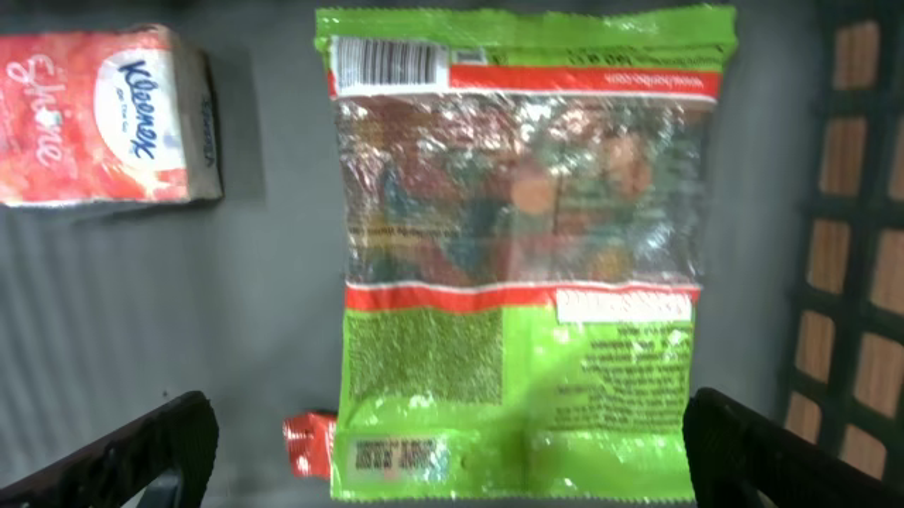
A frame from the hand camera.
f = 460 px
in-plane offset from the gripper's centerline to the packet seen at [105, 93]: left: 0.106 meters, up: 0.055 meters
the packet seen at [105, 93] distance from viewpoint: 0.139 meters
